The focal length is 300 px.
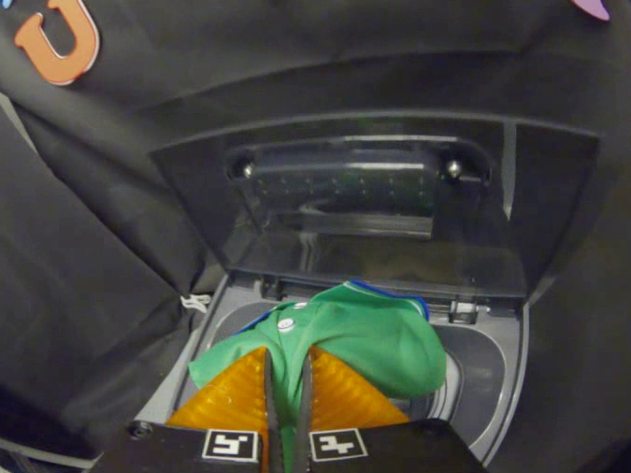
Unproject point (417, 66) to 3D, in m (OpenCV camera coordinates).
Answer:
(0.166, -0.301, 0.379)

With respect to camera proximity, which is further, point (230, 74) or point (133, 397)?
point (133, 397)

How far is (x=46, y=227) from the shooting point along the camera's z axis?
63.7cm

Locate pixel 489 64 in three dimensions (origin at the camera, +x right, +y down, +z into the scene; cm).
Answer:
(28.8, -31.1, 34.0)

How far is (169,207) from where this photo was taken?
82.8 centimetres

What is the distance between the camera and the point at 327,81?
0.431 meters

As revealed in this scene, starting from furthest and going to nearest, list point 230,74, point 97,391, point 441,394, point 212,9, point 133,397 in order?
point 133,397 → point 97,391 → point 230,74 → point 212,9 → point 441,394

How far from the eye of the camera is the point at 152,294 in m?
1.014

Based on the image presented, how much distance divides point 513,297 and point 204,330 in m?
0.383

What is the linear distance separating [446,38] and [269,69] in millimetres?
295

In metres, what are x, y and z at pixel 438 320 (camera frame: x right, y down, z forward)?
(0.137, 0.106, 0.301)

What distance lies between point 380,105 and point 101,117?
2.055ft

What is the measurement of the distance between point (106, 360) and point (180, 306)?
17.53 inches

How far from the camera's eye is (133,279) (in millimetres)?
929

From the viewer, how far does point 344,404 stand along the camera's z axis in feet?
0.296

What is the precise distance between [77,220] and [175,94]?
1.929 feet

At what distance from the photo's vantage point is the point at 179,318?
3.768 ft

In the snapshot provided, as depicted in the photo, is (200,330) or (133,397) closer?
(200,330)

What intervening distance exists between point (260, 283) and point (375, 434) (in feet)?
1.091

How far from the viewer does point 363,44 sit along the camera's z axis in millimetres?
360

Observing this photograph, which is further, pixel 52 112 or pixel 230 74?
pixel 52 112

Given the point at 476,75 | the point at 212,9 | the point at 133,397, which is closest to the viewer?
the point at 212,9

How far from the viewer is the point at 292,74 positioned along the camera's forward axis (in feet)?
1.394
